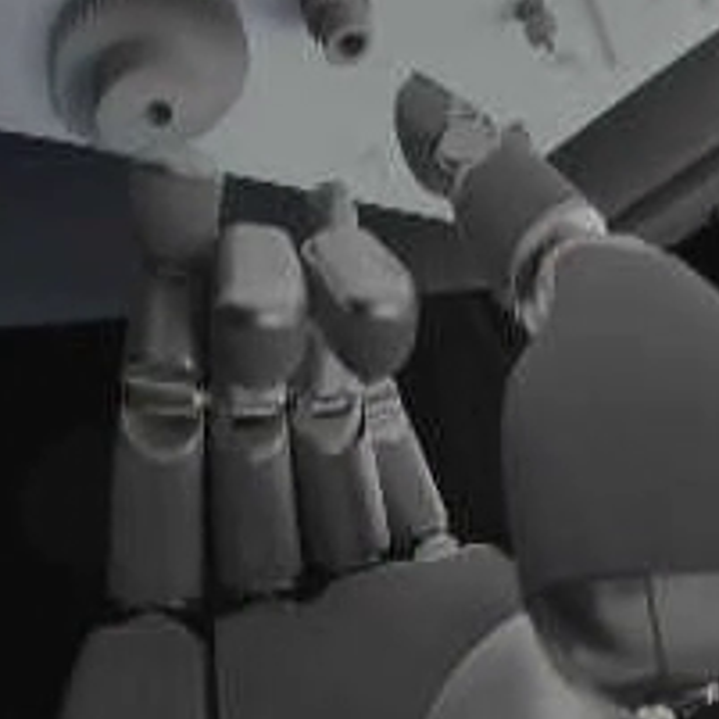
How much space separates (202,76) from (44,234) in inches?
4.70

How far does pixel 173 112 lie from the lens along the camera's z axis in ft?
0.434

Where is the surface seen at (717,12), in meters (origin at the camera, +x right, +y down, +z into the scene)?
(0.219, -0.171, 0.211)

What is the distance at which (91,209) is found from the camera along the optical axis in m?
0.196

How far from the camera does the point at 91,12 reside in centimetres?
10.3

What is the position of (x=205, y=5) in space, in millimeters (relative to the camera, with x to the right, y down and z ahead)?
(-45, -74, 114)

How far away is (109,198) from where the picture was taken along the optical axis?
7.72 inches

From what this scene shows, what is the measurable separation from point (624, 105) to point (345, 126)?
0.245 m

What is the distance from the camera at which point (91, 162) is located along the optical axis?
0.172 meters

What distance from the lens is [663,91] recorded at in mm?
314

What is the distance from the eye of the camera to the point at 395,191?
0.956 feet

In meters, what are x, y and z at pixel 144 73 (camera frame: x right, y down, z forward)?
(-0.059, -0.058, 0.114)

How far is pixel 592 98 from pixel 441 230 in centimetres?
16.0

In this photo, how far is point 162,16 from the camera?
4.30 inches

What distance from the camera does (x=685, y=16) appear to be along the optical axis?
0.672 feet

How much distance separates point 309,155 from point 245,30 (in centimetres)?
8.1
